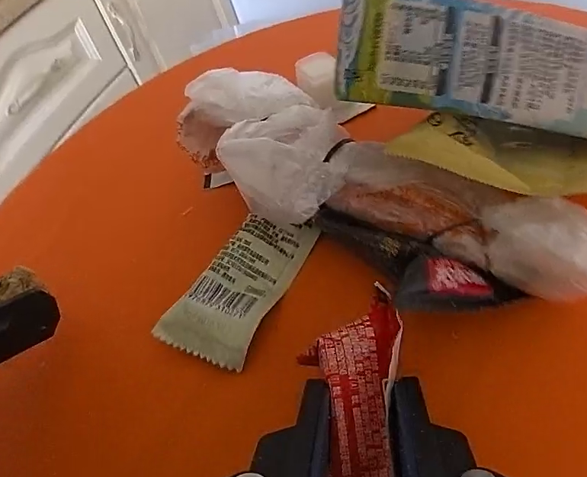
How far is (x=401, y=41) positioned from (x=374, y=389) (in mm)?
103

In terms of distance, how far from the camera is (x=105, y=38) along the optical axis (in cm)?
79.5

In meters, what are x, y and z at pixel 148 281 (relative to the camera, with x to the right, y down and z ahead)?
(-0.061, 0.017, 0.190)

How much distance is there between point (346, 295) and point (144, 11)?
929 millimetres

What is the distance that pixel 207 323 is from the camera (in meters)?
0.161

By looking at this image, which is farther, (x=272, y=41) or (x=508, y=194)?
(x=272, y=41)

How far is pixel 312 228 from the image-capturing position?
0.581 ft

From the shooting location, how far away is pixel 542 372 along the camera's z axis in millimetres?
119

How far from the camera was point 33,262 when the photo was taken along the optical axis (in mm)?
229

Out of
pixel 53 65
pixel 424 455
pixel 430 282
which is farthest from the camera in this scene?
pixel 53 65

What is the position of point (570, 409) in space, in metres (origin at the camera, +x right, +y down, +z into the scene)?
(0.077, 0.048, 0.109)

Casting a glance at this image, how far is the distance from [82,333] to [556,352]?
0.587 ft

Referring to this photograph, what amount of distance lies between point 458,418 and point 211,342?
8.5cm

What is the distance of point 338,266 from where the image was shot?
0.164 m

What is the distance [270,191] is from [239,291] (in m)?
0.037

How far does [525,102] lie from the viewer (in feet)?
0.448

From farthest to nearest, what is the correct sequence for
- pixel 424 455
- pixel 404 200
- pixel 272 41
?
pixel 272 41 > pixel 404 200 > pixel 424 455

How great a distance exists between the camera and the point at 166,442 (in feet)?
0.460

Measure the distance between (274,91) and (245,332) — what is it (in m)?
0.094

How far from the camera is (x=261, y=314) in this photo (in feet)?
0.519

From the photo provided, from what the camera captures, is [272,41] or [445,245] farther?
[272,41]

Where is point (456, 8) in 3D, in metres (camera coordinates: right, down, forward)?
(0.048, -0.073, 0.128)

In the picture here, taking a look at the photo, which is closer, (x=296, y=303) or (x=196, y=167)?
(x=296, y=303)
